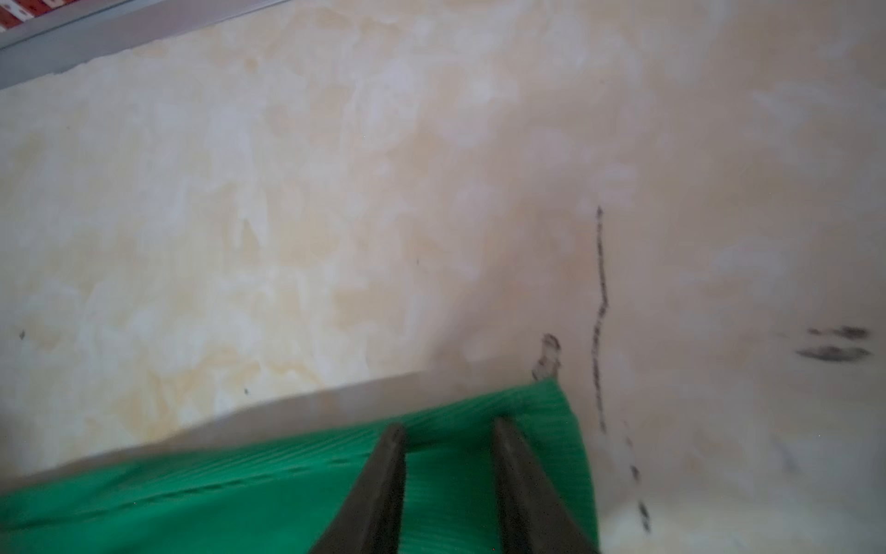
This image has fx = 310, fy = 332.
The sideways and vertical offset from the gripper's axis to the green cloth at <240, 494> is 79 mm to the left and 39 mm down.
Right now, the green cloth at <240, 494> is 89 mm from the gripper tips.
